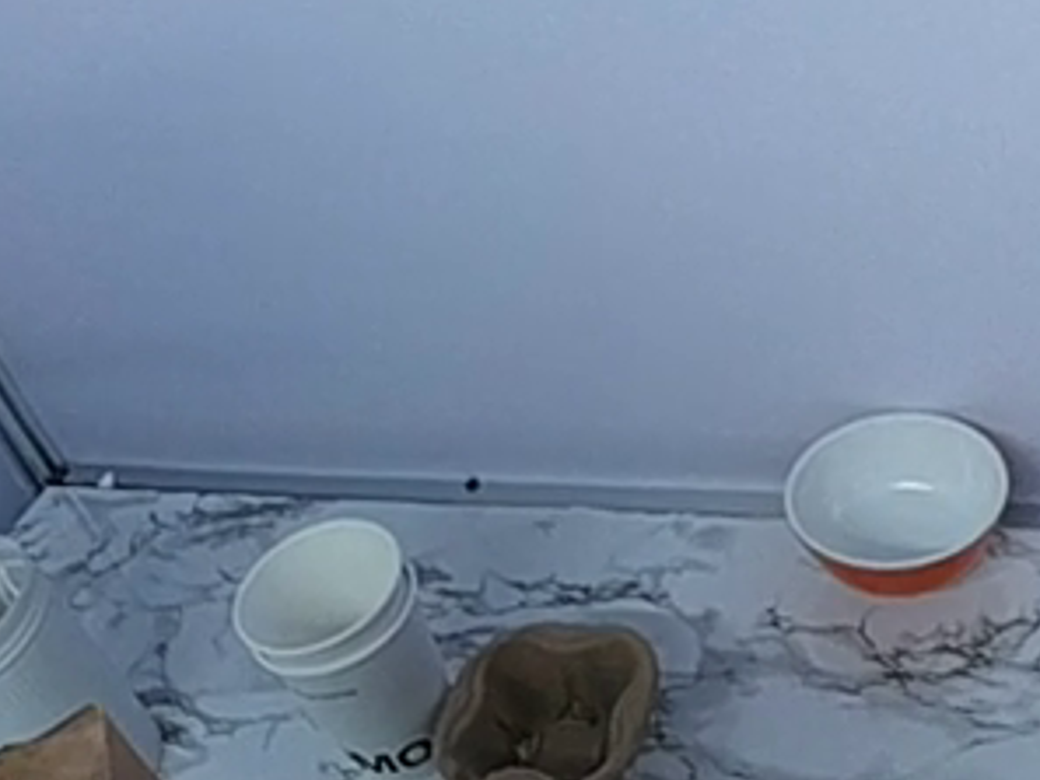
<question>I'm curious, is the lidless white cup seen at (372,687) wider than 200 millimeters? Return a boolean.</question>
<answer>false</answer>
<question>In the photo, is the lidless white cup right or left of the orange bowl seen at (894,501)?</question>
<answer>left</answer>
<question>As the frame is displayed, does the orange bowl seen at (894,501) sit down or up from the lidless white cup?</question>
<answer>up</answer>
